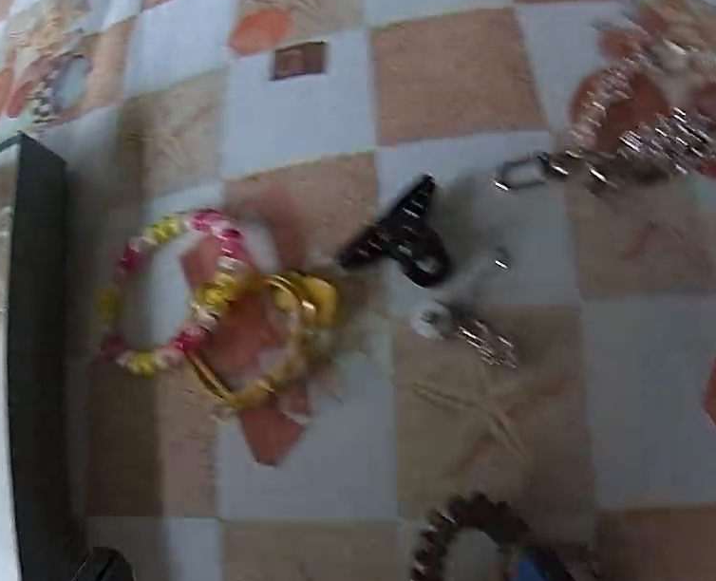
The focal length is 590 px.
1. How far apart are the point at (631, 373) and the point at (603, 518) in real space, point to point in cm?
4.7 cm
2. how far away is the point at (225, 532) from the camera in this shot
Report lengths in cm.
19.0 cm
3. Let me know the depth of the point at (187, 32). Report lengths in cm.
27.1 cm
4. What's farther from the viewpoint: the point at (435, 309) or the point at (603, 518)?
the point at (435, 309)
